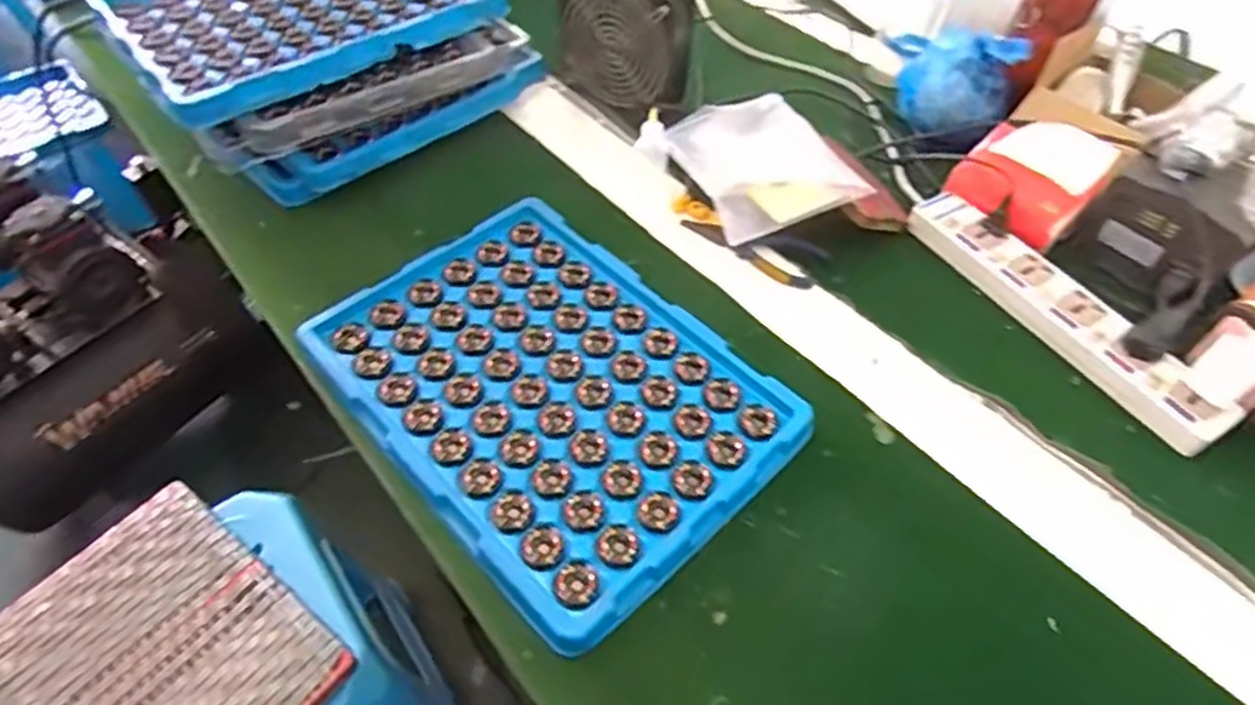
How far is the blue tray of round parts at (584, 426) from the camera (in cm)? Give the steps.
Edges: (409, 260), (687, 562)
Actual size ≈ 35.4 cm
Apparent size = √((687 - 409)² + (562 - 260)²) = 410 px
Focal length ≈ 720 px
Depth = focal length · actual size / apparent size = 720 · 35.4 / 410 = 62.2 cm
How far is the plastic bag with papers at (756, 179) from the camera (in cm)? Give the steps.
Edges: (705, 105), (787, 227)
Actual size ≈ 15.0 cm
Apparent size = √((787 - 705)² + (227 - 105)²) = 147 px
Depth = focal length · actual size / apparent size = 720 · 15.0 / 147 = 73.5 cm
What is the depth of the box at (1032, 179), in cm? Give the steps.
Edges: (982, 140), (1087, 205)
Actual size ≈ 12.4 cm
Apparent size = √((1087 - 982)² + (205 - 140)²) = 123 px
Depth = focal length · actual size / apparent size = 720 · 12.4 / 123 = 72.6 cm
